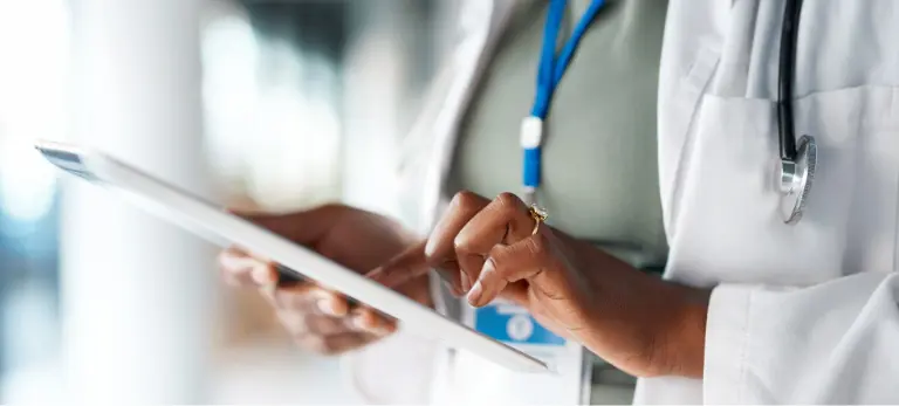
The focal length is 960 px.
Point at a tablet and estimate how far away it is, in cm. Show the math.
Location: (274, 250)
Edge pixels: (39, 142), (544, 370)
Apparent size = √((544 − 39)² + (370 − 142)²) = 554 px
Physical size ≈ 23.1 cm
Distance = focal length × physical size ÷ apparent size = 960 × 23.1 ÷ 554 = 40.0 cm
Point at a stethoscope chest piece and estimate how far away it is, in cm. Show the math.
Location: (797, 179)
Edge pixels: (787, 222), (808, 136)
Apparent size = √((808 − 787)² + (222 − 136)²) = 89 px
Physical size ≈ 4.6 cm
Distance = focal length × physical size ÷ apparent size = 960 × 4.6 ÷ 89 = 49.6 cm
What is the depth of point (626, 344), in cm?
50.1
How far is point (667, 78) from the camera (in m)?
0.56
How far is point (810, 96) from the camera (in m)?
0.52
